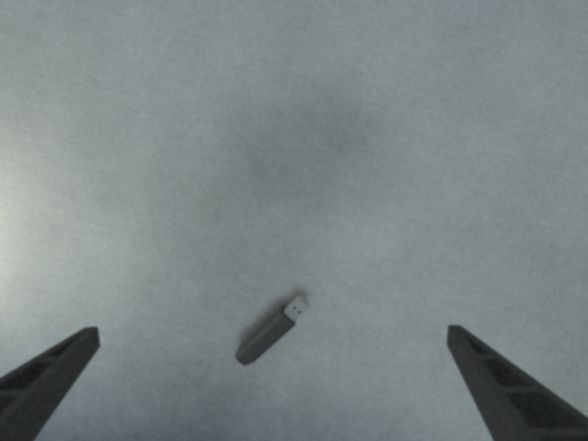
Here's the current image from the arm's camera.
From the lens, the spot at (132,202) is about 27.3 centimeters away.
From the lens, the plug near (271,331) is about 27.8 centimeters away.
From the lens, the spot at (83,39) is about 25.3 centimeters away.
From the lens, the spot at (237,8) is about 24.8 centimeters away.
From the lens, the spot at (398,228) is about 27.4 centimeters away.
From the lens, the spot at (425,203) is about 27.0 centimeters away.
